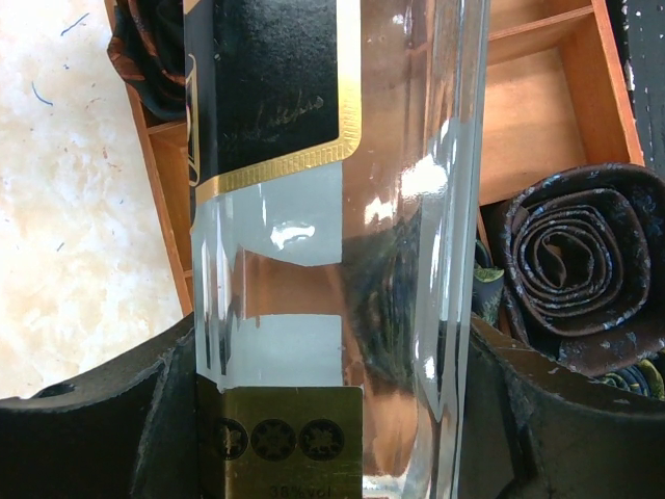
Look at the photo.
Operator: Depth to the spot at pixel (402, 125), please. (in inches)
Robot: The depth is 3.4 in.
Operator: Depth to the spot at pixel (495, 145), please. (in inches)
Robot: The depth is 11.0 in.
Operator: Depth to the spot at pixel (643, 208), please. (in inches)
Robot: The depth is 8.8 in.
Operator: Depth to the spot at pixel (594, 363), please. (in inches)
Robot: The depth is 8.4 in.
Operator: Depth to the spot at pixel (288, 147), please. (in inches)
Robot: The depth is 3.5 in.
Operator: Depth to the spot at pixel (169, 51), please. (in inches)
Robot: The depth is 9.5 in.
